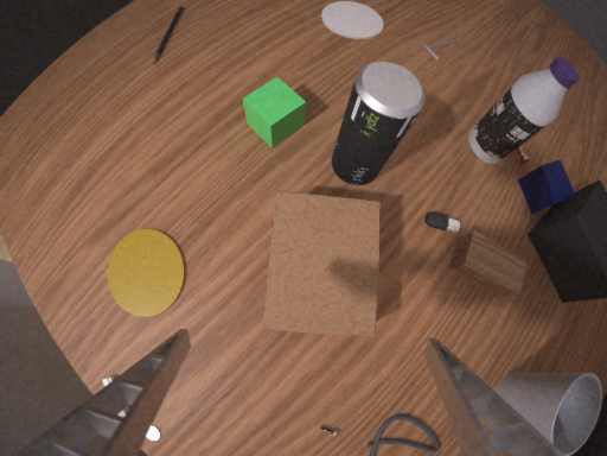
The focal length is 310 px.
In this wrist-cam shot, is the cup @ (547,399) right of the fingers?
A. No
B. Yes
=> B
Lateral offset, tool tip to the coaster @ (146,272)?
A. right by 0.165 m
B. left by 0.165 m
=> B
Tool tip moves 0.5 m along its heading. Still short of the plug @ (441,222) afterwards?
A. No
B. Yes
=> A
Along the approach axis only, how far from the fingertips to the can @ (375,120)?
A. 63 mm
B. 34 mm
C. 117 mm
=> C
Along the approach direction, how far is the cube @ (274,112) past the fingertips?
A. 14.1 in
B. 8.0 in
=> B
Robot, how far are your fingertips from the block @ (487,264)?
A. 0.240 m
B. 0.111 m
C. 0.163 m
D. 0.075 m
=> A
